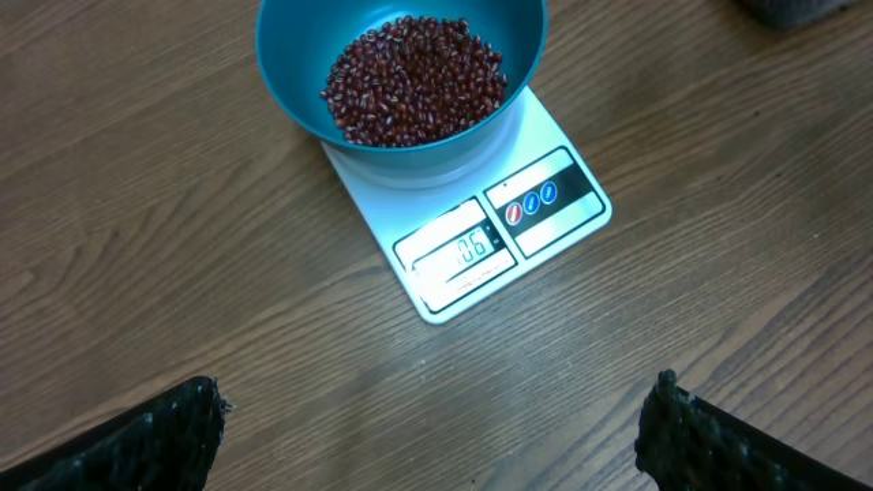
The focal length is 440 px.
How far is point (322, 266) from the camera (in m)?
0.325
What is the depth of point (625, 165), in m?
0.330
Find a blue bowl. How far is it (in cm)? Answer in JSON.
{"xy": [307, 27], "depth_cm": 29.0}
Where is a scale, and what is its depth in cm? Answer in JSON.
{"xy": [471, 224], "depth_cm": 30.5}
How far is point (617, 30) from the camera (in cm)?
36.0
